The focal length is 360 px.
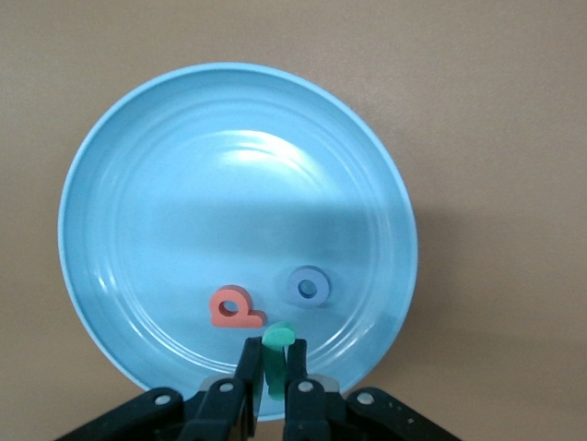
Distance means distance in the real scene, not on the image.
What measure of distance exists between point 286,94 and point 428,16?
8.7 centimetres

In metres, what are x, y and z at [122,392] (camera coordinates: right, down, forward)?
(-0.119, 0.119, 0.245)

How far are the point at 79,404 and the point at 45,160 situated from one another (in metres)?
0.170

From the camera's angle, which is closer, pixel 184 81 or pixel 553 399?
pixel 184 81

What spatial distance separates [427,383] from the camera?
0.221 meters

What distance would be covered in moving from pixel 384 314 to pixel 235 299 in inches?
3.42

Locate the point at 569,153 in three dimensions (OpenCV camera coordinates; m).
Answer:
(0.150, -0.036, 0.191)

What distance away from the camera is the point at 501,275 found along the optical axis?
20.5 cm

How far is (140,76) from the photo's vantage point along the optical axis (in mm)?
210

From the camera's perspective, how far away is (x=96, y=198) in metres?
0.207

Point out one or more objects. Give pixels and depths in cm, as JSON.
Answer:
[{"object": "mid-blue round plate", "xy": [119, 164], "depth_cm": 20.6}]

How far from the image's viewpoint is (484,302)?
209mm

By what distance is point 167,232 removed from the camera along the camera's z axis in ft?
0.710

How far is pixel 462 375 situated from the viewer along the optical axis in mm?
217

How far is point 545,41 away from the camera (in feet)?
0.605

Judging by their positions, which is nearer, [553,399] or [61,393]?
[553,399]

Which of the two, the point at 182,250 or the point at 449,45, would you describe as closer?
the point at 449,45

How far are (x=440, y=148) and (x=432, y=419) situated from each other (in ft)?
0.554
